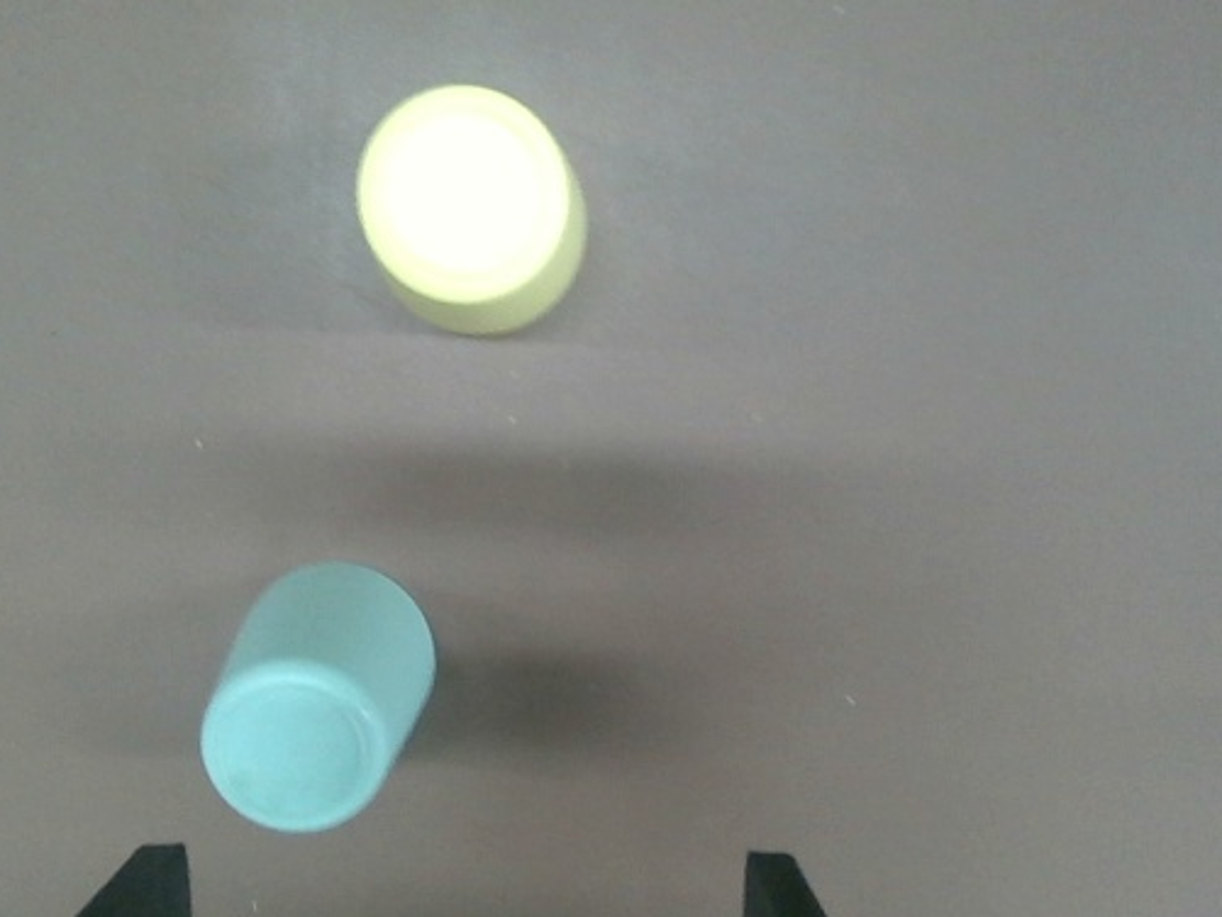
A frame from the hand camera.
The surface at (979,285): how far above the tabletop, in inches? 0.0
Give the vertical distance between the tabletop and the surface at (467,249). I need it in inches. 3.2
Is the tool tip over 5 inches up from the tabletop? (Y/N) Y
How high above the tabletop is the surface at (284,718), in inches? 3.3
